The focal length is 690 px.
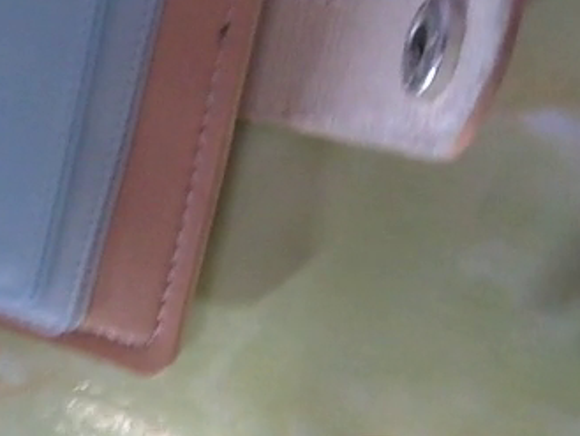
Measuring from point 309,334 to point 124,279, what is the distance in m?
0.03

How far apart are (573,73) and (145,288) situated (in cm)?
7.1

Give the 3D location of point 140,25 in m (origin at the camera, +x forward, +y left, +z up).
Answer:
(0.105, 0.023, 0.030)

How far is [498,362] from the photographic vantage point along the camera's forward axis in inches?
3.98

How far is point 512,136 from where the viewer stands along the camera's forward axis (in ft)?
0.32

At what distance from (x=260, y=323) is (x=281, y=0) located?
0.163ft

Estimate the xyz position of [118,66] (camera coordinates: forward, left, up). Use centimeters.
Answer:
(10.5, 2.6, 2.3)

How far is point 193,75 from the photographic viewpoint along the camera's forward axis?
105 mm

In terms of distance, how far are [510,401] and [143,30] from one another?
78 millimetres

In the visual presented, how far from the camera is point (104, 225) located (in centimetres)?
10.8

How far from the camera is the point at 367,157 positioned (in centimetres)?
10.3

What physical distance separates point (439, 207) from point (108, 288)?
5.3 cm

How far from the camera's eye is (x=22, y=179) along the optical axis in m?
0.10

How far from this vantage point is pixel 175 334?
0.11 meters

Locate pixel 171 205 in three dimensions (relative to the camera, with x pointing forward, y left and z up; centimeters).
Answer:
(10.7, 1.8, 0.2)

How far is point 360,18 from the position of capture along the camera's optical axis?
98 mm

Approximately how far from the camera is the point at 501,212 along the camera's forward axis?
99 mm

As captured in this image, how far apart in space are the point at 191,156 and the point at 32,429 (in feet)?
0.18
